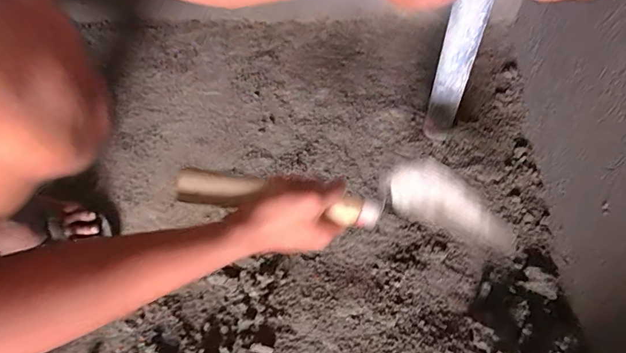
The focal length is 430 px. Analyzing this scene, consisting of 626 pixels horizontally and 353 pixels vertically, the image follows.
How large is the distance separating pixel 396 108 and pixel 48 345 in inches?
22.06

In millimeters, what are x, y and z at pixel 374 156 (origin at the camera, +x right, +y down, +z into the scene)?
(98, -32, 667)

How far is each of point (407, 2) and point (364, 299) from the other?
0.47m

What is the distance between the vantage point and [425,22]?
2.474ft

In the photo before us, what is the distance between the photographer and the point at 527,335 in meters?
0.50

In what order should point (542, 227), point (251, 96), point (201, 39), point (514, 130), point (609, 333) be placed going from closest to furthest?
point (609, 333), point (542, 227), point (514, 130), point (251, 96), point (201, 39)

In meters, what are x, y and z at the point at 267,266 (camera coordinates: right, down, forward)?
(-0.061, 0.123, 0.585)

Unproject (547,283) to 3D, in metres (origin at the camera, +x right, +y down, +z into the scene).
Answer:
(0.309, 0.141, 0.531)

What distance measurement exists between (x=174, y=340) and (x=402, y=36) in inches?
24.06

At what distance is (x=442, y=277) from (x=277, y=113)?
37.4 cm

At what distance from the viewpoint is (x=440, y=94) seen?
58.1 centimetres

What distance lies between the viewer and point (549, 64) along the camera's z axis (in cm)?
63.0

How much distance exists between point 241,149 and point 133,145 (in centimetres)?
17.7

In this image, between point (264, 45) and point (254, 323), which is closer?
point (254, 323)

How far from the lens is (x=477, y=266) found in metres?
0.57

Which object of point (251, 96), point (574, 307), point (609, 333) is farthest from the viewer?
point (251, 96)

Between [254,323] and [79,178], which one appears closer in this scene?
[254,323]

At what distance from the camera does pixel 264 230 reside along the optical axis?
0.40 m

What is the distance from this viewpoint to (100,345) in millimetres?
570

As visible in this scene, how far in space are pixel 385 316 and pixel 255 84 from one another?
1.478ft

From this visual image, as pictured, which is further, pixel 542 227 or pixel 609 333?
pixel 542 227

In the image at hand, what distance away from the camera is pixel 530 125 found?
0.66m

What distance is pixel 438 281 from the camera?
0.56 m
